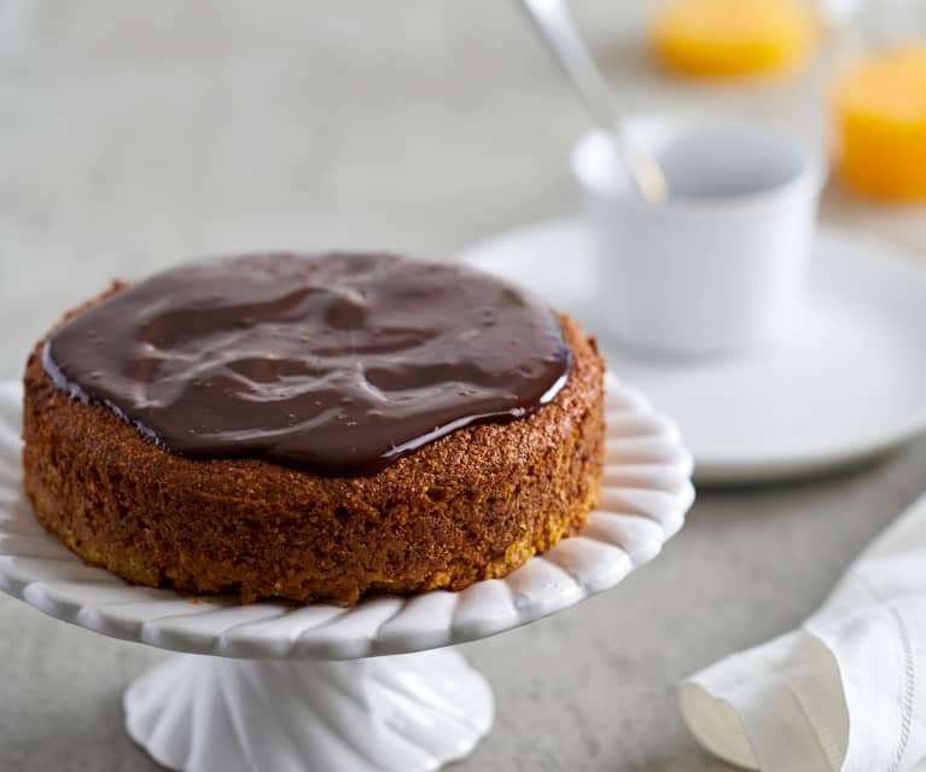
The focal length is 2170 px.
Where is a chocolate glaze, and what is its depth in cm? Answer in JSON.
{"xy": [313, 359], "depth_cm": 72.0}
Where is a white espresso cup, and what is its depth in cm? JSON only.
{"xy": [703, 233], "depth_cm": 95.9}
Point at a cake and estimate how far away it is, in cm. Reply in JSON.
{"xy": [313, 428], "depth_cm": 68.1}
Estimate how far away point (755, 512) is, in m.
0.91
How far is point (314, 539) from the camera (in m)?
0.68
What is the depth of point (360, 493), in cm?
67.4
